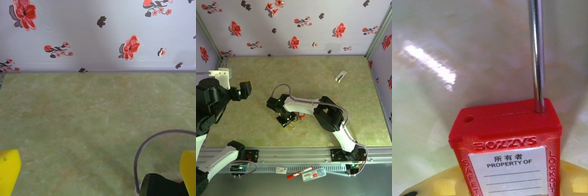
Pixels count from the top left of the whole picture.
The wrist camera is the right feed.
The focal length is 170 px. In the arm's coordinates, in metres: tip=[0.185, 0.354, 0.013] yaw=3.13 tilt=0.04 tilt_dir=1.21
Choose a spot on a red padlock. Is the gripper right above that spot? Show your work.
Red padlock: at (506, 151)
Going straight down, the gripper lands at: (514, 170)
Gap right in the picture ≈ -0.002 m
Gap up in the picture ≈ 0.031 m
Picture right, in the arm's axes = (cos(yaw), sin(yaw)) = (cos(3.13), sin(3.13)) = (-1.000, 0.012)
Picture up, in the arm's axes = (-sin(yaw), cos(yaw)) = (-0.012, -1.000)
Move = gap right * picture right + gap up * picture up = -0.002 * (-1.000, 0.012) + 0.031 * (-0.012, -1.000) = (0.002, -0.031) m
Target = tip + move = (0.185, 0.354) + (0.002, -0.031) = (0.187, 0.323) m
Distance to move = sqrt(0.002^2 + (-0.031)^2) = 0.031 m
Lined up (within 0.02 m)? 0.031 >= 0.02, so no
